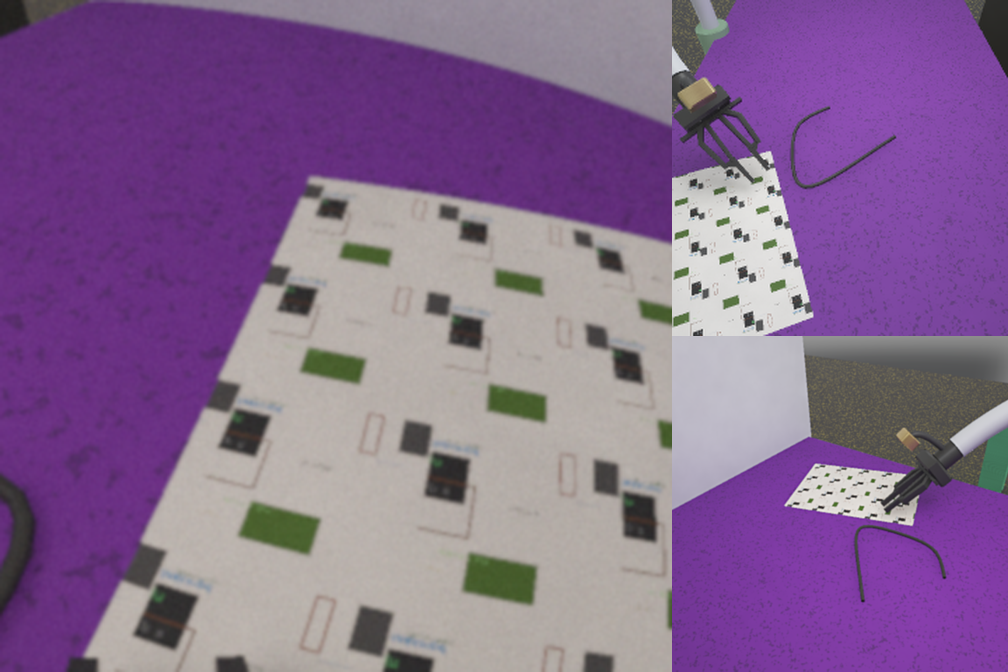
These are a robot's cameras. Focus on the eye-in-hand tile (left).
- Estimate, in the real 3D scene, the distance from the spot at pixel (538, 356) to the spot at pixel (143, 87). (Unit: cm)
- Approximately 30 centimetres.
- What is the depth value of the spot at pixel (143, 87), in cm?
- Approximately 38 centimetres.
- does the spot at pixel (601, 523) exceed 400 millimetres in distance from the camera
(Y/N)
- N.
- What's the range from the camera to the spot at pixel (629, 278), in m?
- Approximately 0.26 metres.
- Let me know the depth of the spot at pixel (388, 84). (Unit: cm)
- Approximately 38 centimetres.
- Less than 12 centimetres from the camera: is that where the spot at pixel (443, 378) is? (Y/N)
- N.
